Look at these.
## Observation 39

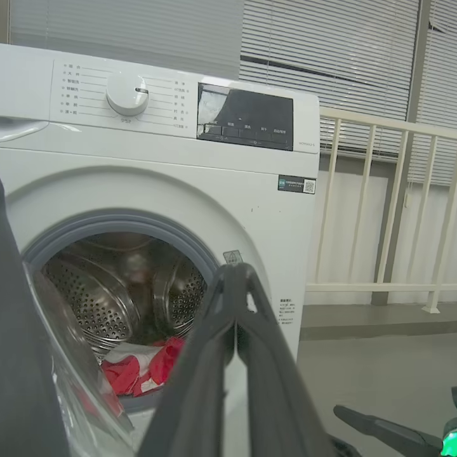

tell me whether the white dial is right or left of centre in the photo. Left.
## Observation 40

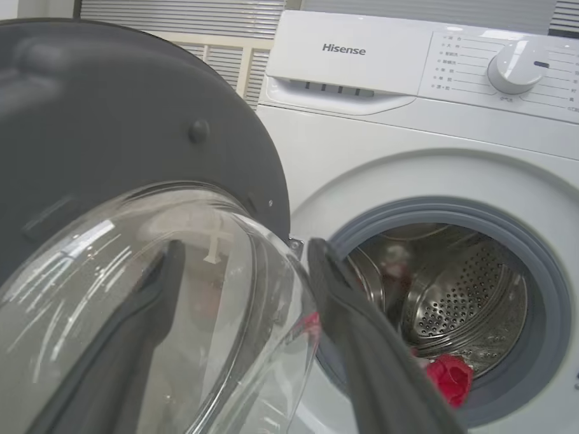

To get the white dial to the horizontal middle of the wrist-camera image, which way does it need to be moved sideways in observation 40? Left.
